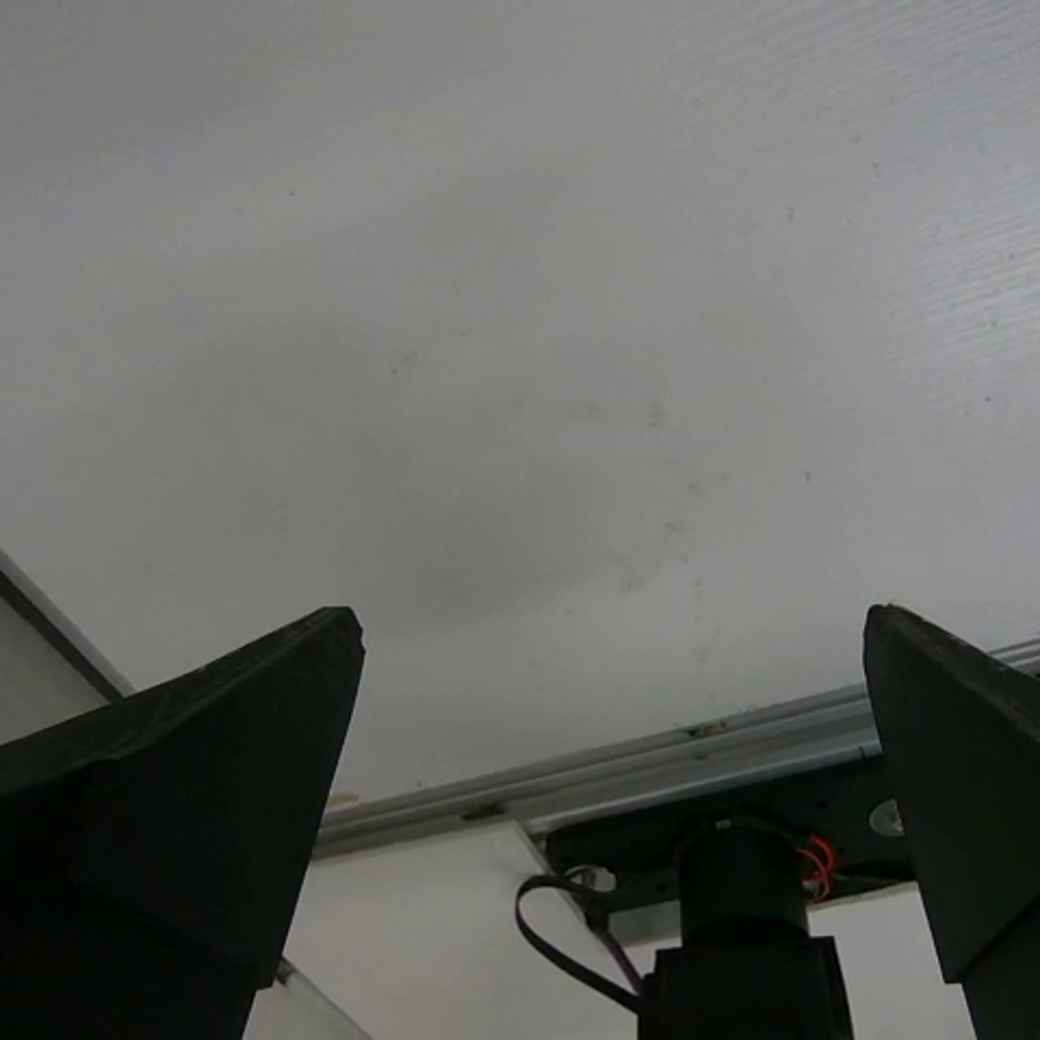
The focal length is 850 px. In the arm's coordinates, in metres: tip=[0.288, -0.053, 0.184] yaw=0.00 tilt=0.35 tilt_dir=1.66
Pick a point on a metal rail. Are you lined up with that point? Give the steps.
Metal rail: pixel (817, 731)
Going straight down, the gripper lands at: (637, 325)
Gap right in the image ≈ 0.083 m
Gap up in the image ≈ -0.202 m
Image right, in the arm's axes = (cos(yaw), sin(yaw)) = (cos(0.00), sin(0.00)) = (1.000, 0.000)
Image up, in the arm's axes = (-sin(yaw), cos(yaw)) = (0.000, 1.000)
Move = gap right * image right + gap up * image up = 0.083 * (1.000, 0.000) + (-0.202) * (0.000, 1.000) = (0.083, -0.202) m
Goal = tip + move = (0.288, -0.053) + (0.083, -0.202) = (0.371, -0.255) m
Distance to move = sqrt(0.083^2 + (-0.202)^2) = 0.218 m
Lined up (within 0.02 m)? 0.218 >= 0.02, so no
